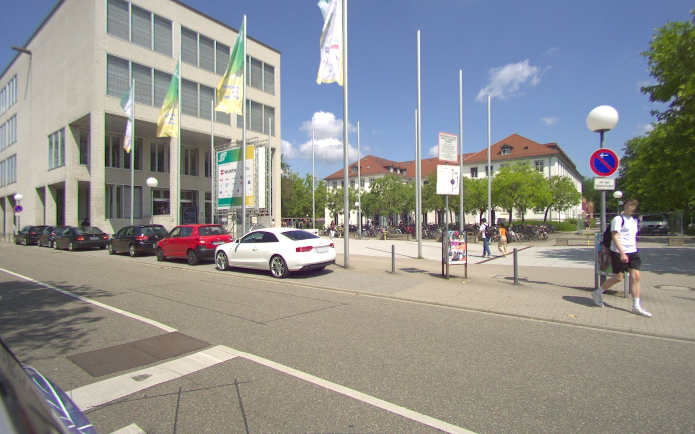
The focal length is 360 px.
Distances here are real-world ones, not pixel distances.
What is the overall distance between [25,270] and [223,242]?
21.3 feet

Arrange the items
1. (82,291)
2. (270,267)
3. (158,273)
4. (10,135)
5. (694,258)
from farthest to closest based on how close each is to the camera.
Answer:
(10,135), (694,258), (158,273), (270,267), (82,291)

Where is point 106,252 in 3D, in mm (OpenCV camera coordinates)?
(-13000, 1992, 19972)

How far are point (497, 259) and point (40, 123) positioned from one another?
39.3 metres

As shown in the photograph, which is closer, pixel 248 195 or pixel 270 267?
pixel 270 267

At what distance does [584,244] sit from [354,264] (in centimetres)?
1776

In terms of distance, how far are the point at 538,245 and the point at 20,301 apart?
82.3ft

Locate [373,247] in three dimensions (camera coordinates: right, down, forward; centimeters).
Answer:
(196, 193, 2257)

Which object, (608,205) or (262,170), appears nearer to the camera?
(262,170)

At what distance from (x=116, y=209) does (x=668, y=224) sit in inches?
1857

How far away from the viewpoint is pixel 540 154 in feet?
182

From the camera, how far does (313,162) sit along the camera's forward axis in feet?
113

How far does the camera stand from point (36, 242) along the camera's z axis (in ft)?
83.2

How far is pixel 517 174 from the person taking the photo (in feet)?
86.3

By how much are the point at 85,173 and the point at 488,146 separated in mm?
30764

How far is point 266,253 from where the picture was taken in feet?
34.2

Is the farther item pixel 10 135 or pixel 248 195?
pixel 10 135

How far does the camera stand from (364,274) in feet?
33.9

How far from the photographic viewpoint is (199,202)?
36441 mm

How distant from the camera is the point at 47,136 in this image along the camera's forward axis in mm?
31328

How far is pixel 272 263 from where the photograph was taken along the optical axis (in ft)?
33.8

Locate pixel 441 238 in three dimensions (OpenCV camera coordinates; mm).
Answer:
(7555, 1665, 27577)

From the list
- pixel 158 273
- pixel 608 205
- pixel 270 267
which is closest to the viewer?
pixel 270 267
